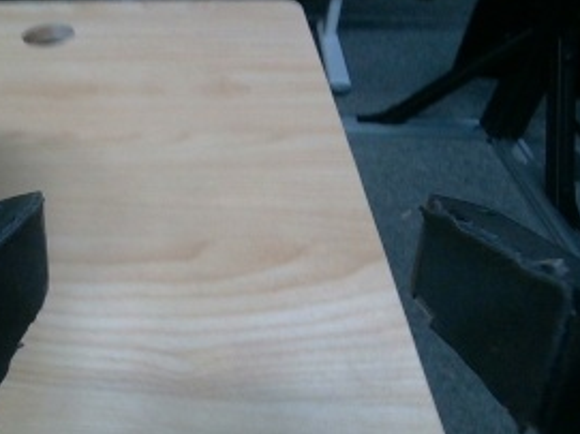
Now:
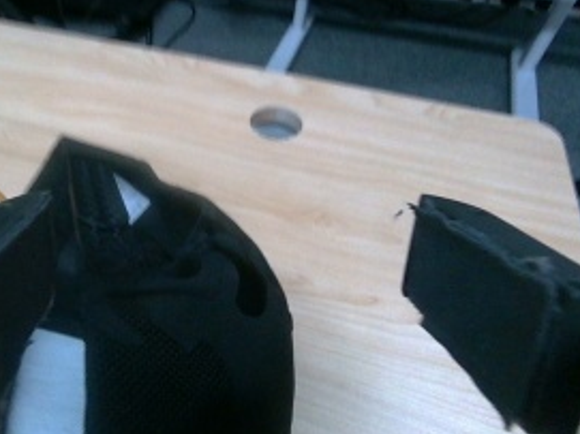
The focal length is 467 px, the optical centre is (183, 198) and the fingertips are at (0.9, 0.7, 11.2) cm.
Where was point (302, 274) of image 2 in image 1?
[68, 131]
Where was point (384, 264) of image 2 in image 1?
[147, 109]
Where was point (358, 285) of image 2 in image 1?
[121, 128]
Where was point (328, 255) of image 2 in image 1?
[94, 114]
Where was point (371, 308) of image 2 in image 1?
[133, 142]
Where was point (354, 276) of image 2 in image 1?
[117, 123]
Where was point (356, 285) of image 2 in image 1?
[119, 128]
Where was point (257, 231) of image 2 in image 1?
[23, 111]
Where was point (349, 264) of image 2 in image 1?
[114, 115]
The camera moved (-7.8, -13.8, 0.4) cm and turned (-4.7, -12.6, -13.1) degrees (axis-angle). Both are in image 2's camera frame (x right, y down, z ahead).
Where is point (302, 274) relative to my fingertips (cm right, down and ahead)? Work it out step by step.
In image 1: (68, 131)
Lens distortion: small
Without the rotation = (68, 131) rotated by (4.7, 12.6, 13.1) degrees = (193, 81)
Parallax in y = 81 − 274 = -193 px
Pixels from centre = 81 − 198 = -117 px
Depth = (focal length × move down − pixels from centre × move ahead) ÷ parallax = (467 × (-13.8) − (-117) × 0.4) ÷ (-193) = (-6444.6 − (-46.8)) ÷ (-193) = -6397.8 ÷ (-193) = 33.1 cm
Right of the camera = (x − centre x) × depth ÷ focal length = (302 − 183) × 33.1 ÷ 467 = 8.4 cm
Down from the camera = (y − centre y) × depth ÷ focal length = (274 − 198) × 33.1 ÷ 467 = 5.4 cm
From the fingertips = (right, down, depth) − fingertips = (8.4, 5.4, 33.1) − (0.9, 0.7, 11.2) = (7.5, 4.7, 21.9) cm
If I closed now, would that point be between the fingertips? no
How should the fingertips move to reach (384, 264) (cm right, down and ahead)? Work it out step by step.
In image 1: (147, 109)
Lens distortion: small
Without the rotation = (147, 109) rotated by (4.7, 12.6, 13.1) degrees = (276, 73)
Parallax in y = 73 − 264 = -191 px
Pixels from centre = 73 − 198 = -125 px
Depth = (focal length × move down − pixels from centre × move ahead) ÷ parallax = (467 × (-13.8) − (-125) × 0.4) ÷ (-191) = (-6444.6 − (-50)) ÷ (-191) = -6394.6 ÷ (-191) = 33.5 cm
Right of the camera = (x − centre x) × depth ÷ focal length = (384 − 183) × 33.5 ÷ 467 = 14.4 cm
Down from the camera = (y − centre y) × depth ÷ focal length = (264 − 198) × 33.5 ÷ 467 = 4.7 cm
From the fingertips = (right, down, depth) − fingertips = (14.4, 4.7, 33.5) − (0.9, 0.7, 11.2) = (13.5, 4.0, 22.3) cm
If I closed now, would that point be between the fingertips? no
